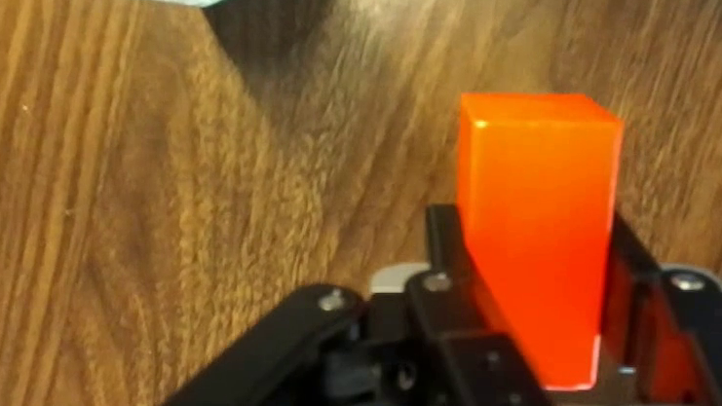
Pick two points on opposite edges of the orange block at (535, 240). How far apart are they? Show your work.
Physical span ≈ 2.9 cm
Endpoints: (464, 236), (607, 244)
Span in pixels = sqrt((607 - 464)^2 + (244 - 236)^2) = 143 px
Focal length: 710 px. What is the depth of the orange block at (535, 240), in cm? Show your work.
Distance from the camera = focal length * physical span / span in pixels = 710 * 2.9 / 143 = 14.4 cm
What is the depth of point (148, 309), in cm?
24.9
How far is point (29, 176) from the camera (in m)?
0.243
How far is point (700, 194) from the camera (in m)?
0.227
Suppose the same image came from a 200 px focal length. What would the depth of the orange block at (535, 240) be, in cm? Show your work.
Distance from the camera = focal length * physical span / span in pixels = 200 * 2.9 / 143 = 4.1 cm
